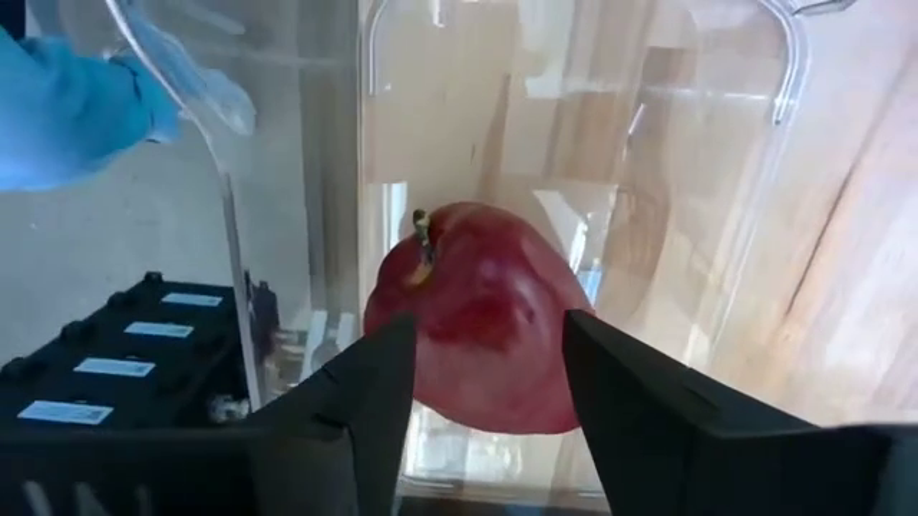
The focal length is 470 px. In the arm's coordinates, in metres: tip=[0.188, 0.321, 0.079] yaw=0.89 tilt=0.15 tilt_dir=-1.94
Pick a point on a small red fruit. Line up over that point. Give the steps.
Small red fruit: at (481, 344)
Spot straight below the gripper: (507, 303)
Gap right in the picture ≈ -0.007 m
Gap up in the picture ≈ -0.012 m
Picture right, in the arm's axes = (cos(yaw), sin(yaw)) = (cos(0.89), sin(0.89)) = (0.629, 0.777)
Picture up, in the arm's axes = (-sin(yaw), cos(yaw)) = (-0.777, 0.629)
Move = gap right × picture right + gap up × picture up = -0.007 × (0.629, 0.777) + (-0.012) × (-0.777, 0.629) = (0.005, -0.013) m
New position = tip + move = (0.188, 0.321) + (0.005, -0.013) = (0.193, 0.308) m
Distance to move = √(0.005² + (-0.013)²) = 0.014 m
Already lined up (within 0.02 m)? 0.014 < 0.02, so yes
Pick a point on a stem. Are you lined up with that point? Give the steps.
Stem: at (420, 235)
Spot straight below the gripper: (507, 303)
Gap right in the picture ≈ -0.027 m
Gap up in the picture ≈ 0.010 m
Picture right, in the arm's axes = (cos(yaw), sin(yaw)) = (cos(0.89), sin(0.89)) = (0.629, 0.777)
Picture up, in the arm's axes = (-sin(yaw), cos(yaw)) = (-0.777, 0.629)
Move = gap right × picture right + gap up × picture up = -0.027 × (0.629, 0.777) + 0.010 × (-0.777, 0.629) = (-0.025, -0.015) m
New position = tip + move = (0.188, 0.321) + (-0.025, -0.015) = (0.163, 0.306) m
Distance to move = √((-0.025)² + (-0.015)²) = 0.029 m
Lined up (within 0.02 m)? 0.029 ≥ 0.02, so no
